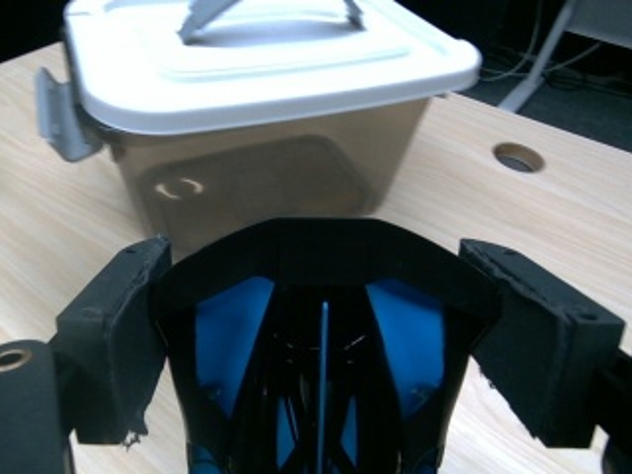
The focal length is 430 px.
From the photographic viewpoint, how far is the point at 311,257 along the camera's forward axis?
0.075 meters

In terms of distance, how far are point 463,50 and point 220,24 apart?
156 millimetres

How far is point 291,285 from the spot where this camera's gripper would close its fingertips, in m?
0.037

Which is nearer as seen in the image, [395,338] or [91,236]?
[395,338]

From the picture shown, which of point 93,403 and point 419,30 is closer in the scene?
point 93,403

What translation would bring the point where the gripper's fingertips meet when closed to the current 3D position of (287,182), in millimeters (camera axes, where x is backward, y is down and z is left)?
(-182, -44, 18)

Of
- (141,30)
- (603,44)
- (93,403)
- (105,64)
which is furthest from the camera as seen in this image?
(603,44)

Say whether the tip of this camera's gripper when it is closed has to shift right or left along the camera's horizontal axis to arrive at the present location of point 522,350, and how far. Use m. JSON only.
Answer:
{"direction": "right", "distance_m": 0.037}

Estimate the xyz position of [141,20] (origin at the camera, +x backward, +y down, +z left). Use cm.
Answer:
(-25.8, -13.6, 10.9)

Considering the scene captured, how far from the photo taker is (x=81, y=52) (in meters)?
0.221

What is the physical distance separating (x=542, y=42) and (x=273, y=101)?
216.8 centimetres

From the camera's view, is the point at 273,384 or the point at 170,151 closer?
the point at 273,384

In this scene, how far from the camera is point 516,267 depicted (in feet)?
0.278

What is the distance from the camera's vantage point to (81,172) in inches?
14.26

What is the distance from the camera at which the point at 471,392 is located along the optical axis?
0.267m

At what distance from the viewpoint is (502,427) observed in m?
0.255

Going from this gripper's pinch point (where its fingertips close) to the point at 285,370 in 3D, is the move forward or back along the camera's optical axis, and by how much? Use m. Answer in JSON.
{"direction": "back", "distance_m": 0.031}

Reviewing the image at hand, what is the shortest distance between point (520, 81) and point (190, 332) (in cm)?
210.4

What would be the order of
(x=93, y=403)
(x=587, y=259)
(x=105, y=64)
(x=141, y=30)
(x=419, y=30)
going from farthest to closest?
1. (x=587, y=259)
2. (x=419, y=30)
3. (x=141, y=30)
4. (x=105, y=64)
5. (x=93, y=403)

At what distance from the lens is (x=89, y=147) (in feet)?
0.743

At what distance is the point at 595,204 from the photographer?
15.93 inches

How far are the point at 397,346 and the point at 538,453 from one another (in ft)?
0.734

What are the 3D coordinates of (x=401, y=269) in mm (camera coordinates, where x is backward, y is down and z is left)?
(-76, 6, -15)

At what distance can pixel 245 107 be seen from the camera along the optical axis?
0.693 feet

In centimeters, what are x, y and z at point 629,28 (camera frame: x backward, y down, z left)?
(-158.9, -72.3, -107.8)

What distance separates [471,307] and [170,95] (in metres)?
0.178

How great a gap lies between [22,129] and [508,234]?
45.9cm
